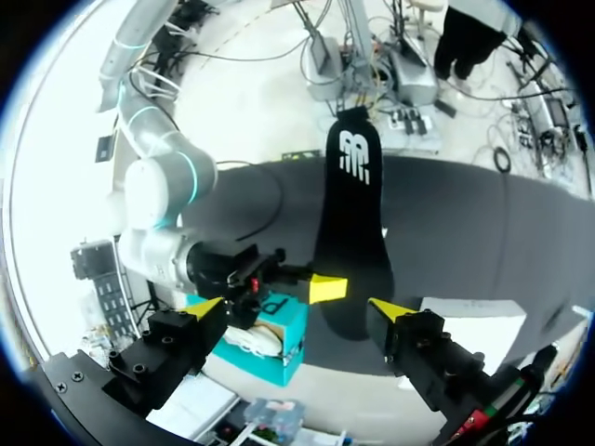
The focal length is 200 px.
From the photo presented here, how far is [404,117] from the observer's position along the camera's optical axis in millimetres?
893

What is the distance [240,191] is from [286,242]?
0.232 metres

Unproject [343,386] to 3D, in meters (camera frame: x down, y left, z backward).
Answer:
(1.515, -0.431, -1.402)

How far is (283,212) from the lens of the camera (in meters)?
0.574

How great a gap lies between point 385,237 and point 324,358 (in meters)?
0.467

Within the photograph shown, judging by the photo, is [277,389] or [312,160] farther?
[277,389]

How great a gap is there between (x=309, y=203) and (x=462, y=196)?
17.00 inches

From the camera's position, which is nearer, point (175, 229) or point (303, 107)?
point (175, 229)

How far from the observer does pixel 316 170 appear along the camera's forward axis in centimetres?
52.2

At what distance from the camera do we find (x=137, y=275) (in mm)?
2199

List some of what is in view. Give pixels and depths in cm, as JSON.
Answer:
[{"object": "insole", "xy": [352, 224], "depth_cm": 18.5}]

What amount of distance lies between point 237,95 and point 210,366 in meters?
3.516

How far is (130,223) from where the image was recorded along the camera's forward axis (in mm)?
234

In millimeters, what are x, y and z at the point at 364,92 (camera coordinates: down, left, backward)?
(-847, -411, -954)

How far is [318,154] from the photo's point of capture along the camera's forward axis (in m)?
1.255

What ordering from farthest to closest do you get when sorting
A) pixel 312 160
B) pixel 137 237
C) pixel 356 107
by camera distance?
pixel 356 107 > pixel 312 160 > pixel 137 237

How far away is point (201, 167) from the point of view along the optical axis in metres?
0.296

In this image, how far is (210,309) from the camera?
9.3cm
